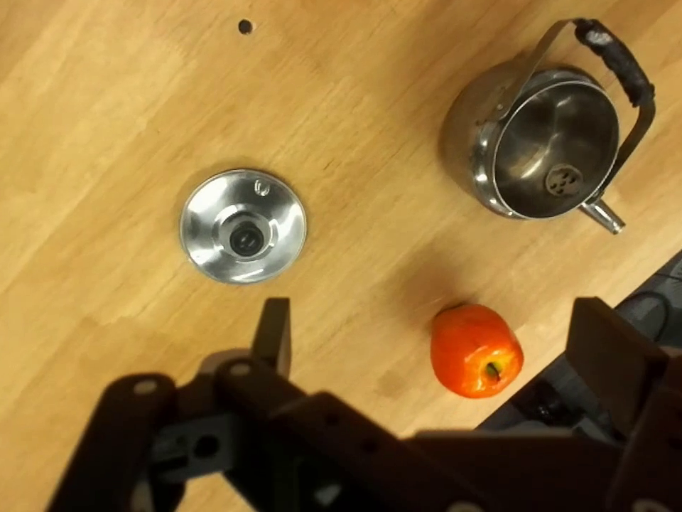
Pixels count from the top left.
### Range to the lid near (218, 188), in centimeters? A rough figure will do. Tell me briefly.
From where the picture was taken, the lid near (218, 188) is about 38 centimeters away.

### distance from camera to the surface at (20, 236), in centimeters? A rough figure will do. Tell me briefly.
The surface at (20, 236) lies at roughly 37 centimeters from the camera.

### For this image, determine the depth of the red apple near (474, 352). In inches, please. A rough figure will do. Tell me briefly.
In this image, the depth of the red apple near (474, 352) is roughly 17 inches.

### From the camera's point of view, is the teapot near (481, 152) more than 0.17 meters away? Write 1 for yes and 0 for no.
1

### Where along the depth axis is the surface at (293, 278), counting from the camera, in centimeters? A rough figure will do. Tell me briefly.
The camera sees the surface at (293, 278) at a depth of 44 centimeters.

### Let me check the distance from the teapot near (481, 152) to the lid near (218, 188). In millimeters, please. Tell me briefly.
Taking depth into account, the teapot near (481, 152) and the lid near (218, 188) are 186 millimeters apart.

